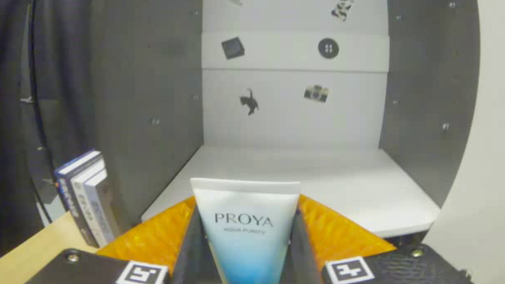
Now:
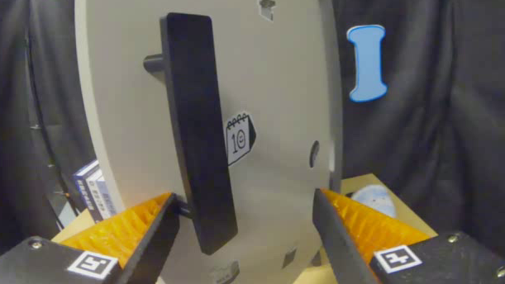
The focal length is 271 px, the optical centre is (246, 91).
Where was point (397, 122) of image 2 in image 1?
hidden
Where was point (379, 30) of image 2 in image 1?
hidden
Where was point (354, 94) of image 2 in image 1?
hidden
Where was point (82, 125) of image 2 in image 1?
[83, 104]
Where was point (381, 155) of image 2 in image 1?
hidden
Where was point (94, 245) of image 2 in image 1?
on the gripper
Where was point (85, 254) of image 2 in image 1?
on the gripper
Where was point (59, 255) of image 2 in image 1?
on the gripper
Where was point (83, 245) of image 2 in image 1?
on the gripper
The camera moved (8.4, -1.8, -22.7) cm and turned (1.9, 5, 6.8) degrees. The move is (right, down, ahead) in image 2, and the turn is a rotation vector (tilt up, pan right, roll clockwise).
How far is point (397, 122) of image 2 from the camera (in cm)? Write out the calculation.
In image 1: hidden, so can't triangulate
Depth ≈ 91.9 cm
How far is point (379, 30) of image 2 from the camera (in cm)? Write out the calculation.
In image 1: hidden, so can't triangulate
Depth ≈ 86.1 cm
